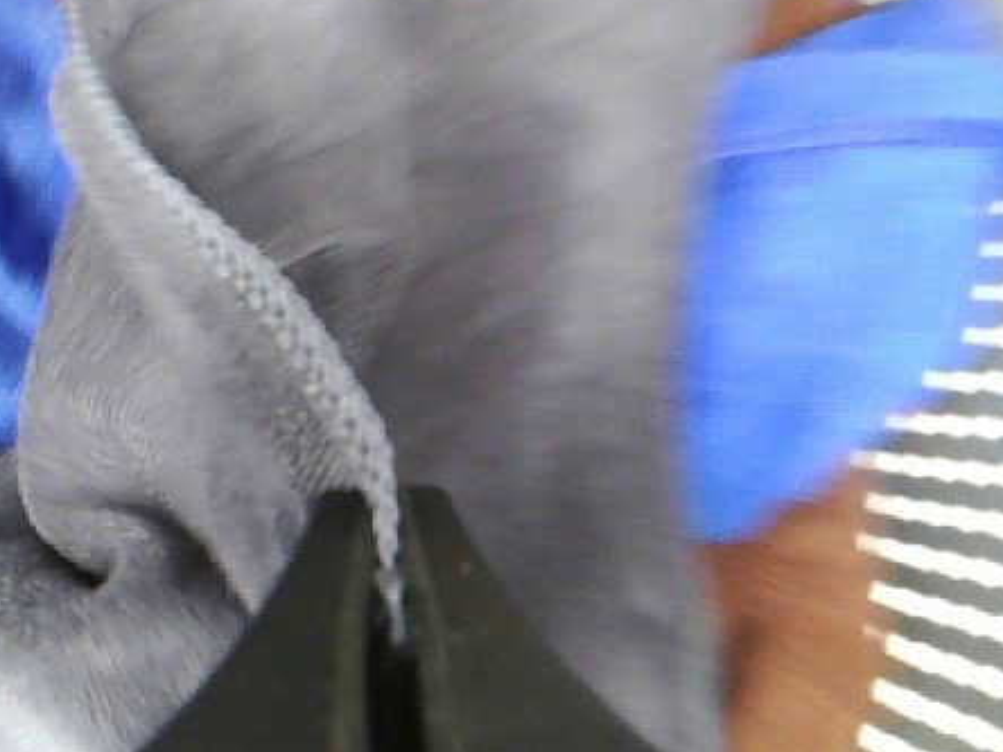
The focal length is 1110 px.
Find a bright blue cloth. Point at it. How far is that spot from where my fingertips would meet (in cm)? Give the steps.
Where the fingertips would meet: pixel (374, 570), depth ≈ 12.1 cm
Bright blue cloth: pixel (868, 141), depth ≈ 23.1 cm
Forward = object depth - fingertip depth = 23.1 - 12.1 = 11.0 cm
Right of the fingertips ≈ 10.2 cm
Down from the fingertips ≈ -6.0 cm
Total distance = √(forward² + right² + down²) = √(11.0² + 10.2² + (-6.0)²) = 16.2 cm
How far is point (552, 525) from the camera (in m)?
0.23
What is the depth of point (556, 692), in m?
0.08
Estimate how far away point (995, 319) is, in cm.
24.6
